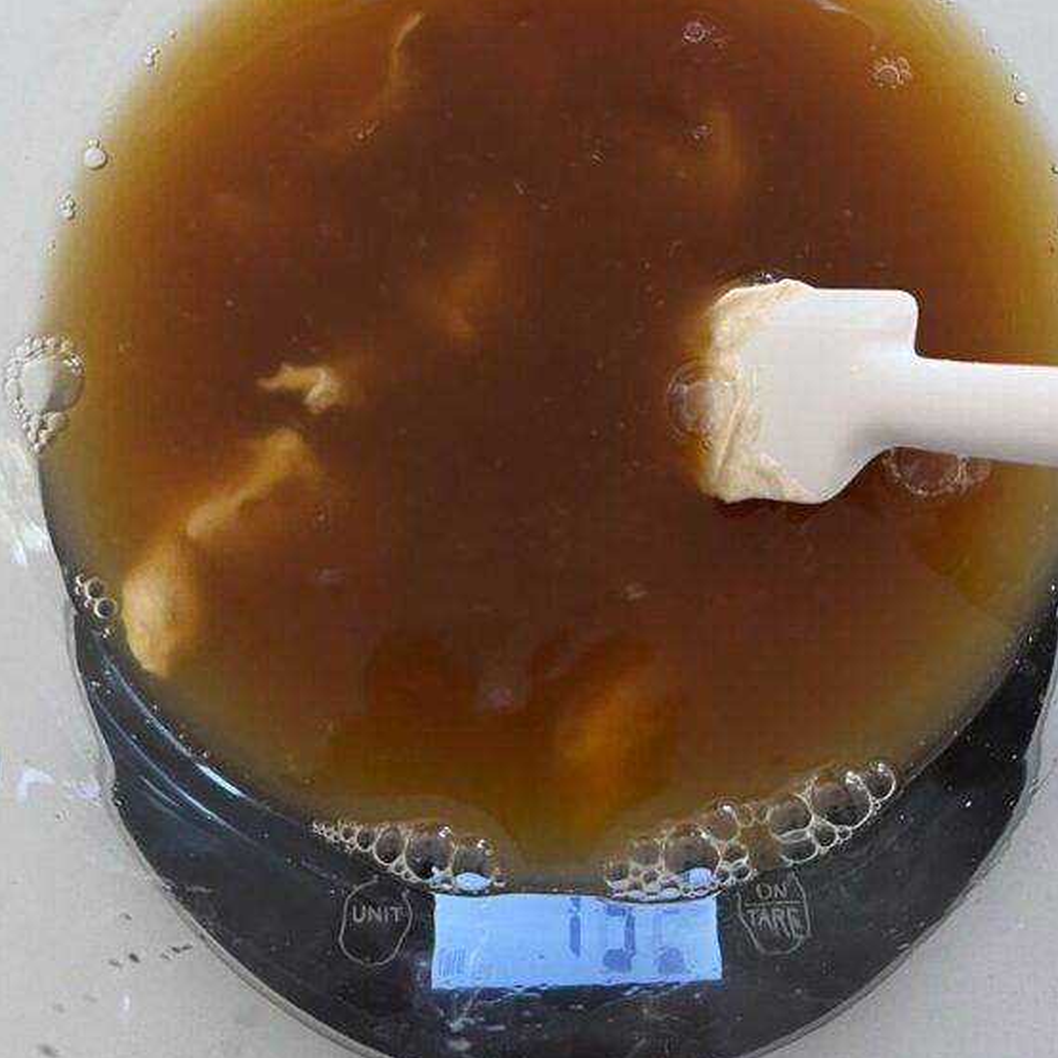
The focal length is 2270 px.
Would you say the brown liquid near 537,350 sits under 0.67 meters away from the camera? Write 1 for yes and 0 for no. 1
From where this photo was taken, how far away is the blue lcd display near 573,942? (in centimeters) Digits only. 41.6
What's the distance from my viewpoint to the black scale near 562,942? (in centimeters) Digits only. 41.6
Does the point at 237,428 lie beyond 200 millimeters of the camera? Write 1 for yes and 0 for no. 1
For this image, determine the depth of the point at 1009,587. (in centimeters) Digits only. 44.1
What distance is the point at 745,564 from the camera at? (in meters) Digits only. 0.440
